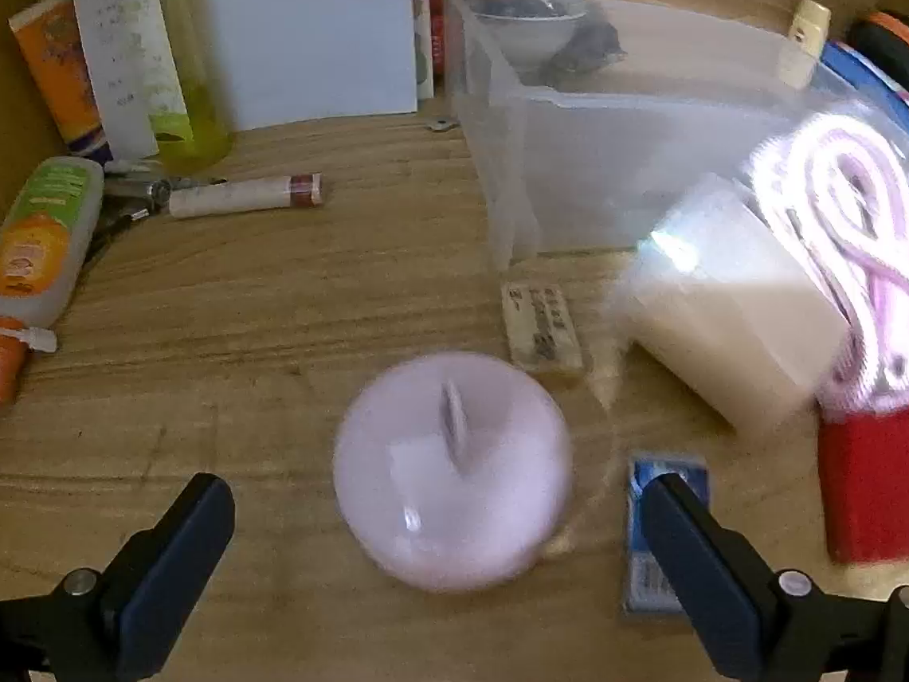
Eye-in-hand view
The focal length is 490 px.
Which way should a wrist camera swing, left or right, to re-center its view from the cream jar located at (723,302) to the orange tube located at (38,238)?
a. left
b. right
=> a. left
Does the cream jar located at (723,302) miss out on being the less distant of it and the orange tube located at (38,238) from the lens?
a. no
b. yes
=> a. no
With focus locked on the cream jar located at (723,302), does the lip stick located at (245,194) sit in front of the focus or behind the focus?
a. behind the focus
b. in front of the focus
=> a. behind the focus
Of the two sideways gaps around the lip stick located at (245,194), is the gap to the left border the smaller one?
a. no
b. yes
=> b. yes
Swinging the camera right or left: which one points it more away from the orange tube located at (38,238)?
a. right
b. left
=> a. right
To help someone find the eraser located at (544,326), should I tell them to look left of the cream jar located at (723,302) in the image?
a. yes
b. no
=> a. yes
